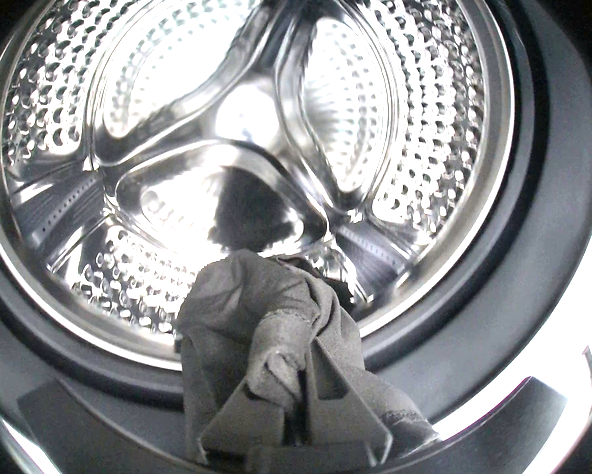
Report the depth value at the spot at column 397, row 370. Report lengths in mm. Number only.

82

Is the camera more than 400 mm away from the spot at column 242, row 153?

No.

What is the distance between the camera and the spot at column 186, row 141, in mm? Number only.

180

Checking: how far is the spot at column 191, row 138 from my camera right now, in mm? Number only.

180

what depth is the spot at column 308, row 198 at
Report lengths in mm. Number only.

284

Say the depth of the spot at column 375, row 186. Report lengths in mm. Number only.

307

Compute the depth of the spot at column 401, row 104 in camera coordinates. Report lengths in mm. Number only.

223

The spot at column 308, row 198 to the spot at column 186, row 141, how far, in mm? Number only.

197

